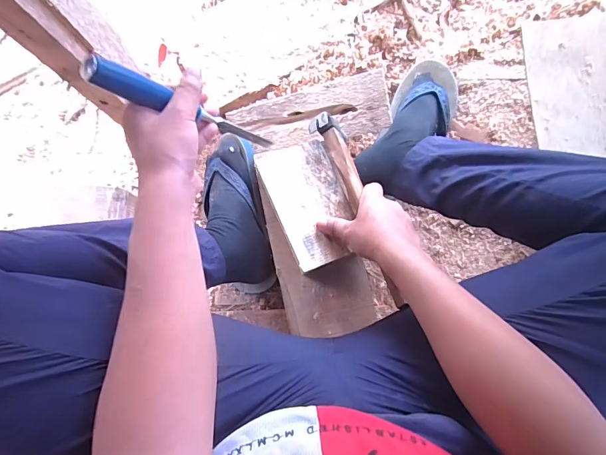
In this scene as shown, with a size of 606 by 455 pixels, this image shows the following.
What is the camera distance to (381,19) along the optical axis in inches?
24.60

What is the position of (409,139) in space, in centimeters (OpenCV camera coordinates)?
(15.0, -12.4, 54.0)

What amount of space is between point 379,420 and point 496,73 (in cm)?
60.9

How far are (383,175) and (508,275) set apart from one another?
0.711ft

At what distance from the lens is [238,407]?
32.8 centimetres

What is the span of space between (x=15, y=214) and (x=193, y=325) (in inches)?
22.61

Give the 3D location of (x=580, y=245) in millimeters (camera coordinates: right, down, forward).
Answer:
(259, 17, 358)

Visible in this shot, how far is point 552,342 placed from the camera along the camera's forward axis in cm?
32.9

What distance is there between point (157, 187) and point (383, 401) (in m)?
0.27

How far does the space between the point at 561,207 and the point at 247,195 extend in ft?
1.25

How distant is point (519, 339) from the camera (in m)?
0.30

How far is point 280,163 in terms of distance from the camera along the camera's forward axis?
0.51 metres

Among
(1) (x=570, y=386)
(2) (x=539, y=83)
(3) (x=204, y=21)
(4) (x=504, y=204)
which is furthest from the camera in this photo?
(3) (x=204, y=21)

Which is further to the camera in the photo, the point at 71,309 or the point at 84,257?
the point at 84,257

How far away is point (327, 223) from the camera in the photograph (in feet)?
1.56

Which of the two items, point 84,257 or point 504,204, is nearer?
point 84,257

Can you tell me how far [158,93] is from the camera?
1.087 ft

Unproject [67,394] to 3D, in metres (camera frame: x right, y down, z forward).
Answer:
(-0.175, 0.124, 0.283)

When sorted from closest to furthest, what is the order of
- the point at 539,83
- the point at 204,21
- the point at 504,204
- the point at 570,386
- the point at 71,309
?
the point at 570,386 < the point at 71,309 < the point at 504,204 < the point at 539,83 < the point at 204,21

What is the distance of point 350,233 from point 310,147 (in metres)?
0.15

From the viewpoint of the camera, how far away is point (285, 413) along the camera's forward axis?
0.30 m

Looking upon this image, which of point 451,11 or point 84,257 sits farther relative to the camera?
point 451,11

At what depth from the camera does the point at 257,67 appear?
60.3cm
